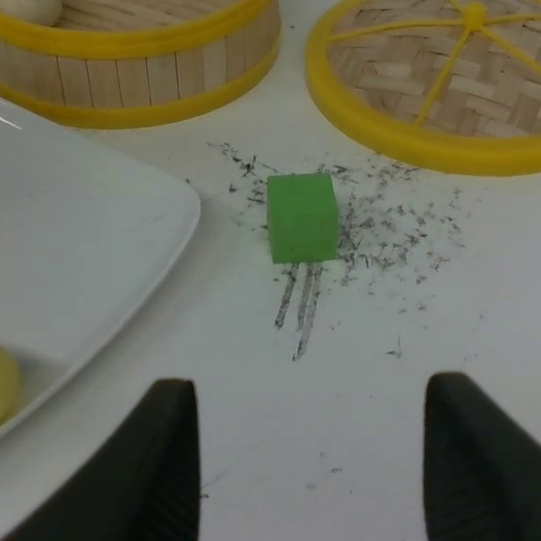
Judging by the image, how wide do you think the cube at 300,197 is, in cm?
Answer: 3.7
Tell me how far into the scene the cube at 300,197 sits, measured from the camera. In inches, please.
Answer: 17.5
